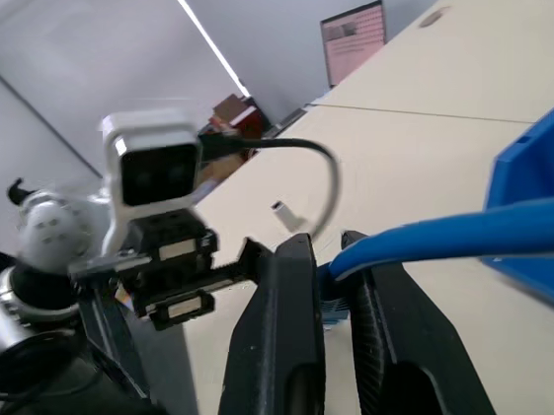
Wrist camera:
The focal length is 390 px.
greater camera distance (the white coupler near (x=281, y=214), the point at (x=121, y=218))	white coupler near (x=281, y=214)
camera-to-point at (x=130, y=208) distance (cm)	20.0
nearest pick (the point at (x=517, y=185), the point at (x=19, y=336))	point at (x=517, y=185)
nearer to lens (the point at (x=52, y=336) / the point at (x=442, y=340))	point at (x=442, y=340)
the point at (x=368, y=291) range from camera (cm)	7.0
